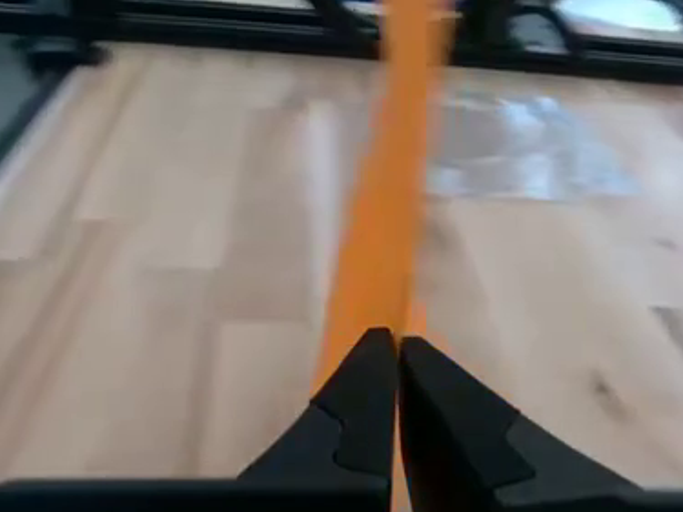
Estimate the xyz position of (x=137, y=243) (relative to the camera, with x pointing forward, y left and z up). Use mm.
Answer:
(305, 106, 7)

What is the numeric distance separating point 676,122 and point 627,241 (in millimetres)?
210

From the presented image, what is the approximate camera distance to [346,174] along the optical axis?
379mm

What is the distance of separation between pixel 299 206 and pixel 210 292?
0.087m

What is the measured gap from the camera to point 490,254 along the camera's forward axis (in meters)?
0.329

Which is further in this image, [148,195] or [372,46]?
[372,46]

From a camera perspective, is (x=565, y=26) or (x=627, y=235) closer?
(x=627, y=235)

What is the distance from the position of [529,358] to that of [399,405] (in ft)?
0.640

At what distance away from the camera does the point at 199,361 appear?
0.818 feet

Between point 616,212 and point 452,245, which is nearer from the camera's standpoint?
point 452,245

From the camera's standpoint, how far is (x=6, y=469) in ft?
0.667

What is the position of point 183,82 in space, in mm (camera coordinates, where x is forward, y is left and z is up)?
(463, 125, 136)

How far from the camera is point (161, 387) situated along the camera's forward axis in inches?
9.31

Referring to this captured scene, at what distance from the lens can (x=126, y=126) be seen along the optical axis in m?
0.400

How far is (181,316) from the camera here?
268mm

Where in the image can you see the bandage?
(397, 181)

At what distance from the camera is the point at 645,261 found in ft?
1.105

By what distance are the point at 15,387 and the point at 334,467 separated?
8.43 inches
